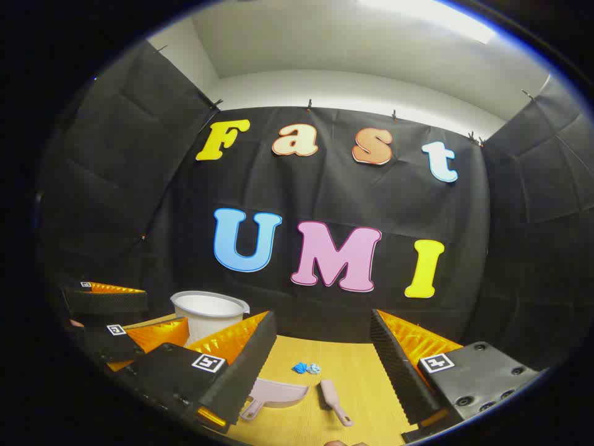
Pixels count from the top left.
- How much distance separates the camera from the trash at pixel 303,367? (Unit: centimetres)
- approx. 49.2 cm
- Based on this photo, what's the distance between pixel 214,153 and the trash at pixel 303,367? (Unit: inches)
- approx. 44.6 in
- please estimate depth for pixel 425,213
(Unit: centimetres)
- approx. 74.5 cm
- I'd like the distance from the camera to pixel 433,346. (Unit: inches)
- approx. 2.6 in
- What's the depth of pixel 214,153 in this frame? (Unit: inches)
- approx. 36.1 in
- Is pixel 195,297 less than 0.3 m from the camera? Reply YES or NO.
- NO
